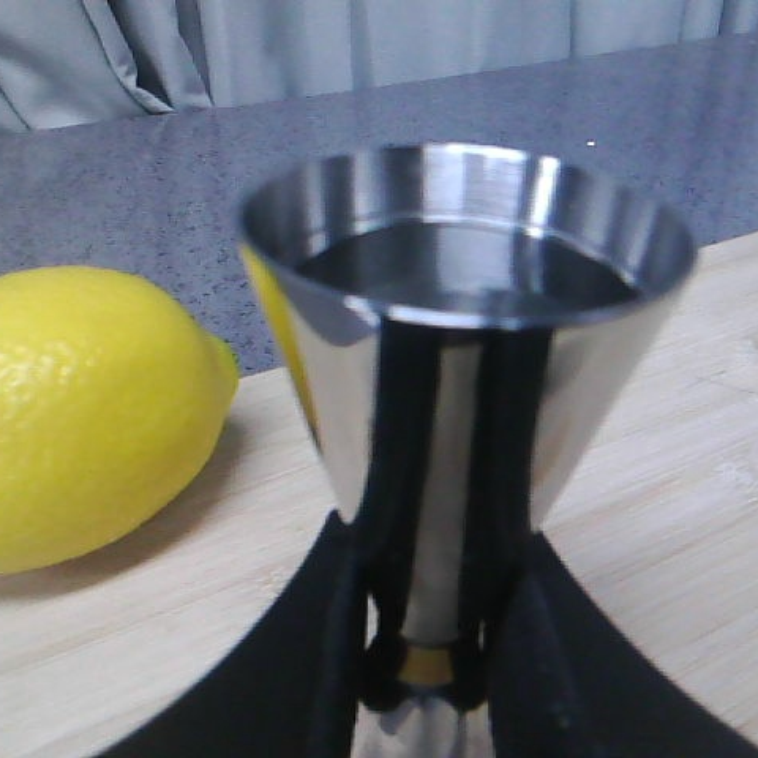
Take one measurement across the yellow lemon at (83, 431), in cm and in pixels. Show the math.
Real size ≈ 6.4 cm
Endpoints: (83, 267), (83, 555)
Size in pixels = 555 - 267 = 288 px
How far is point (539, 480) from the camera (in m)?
0.074
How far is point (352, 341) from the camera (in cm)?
6.2
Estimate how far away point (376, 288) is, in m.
0.097
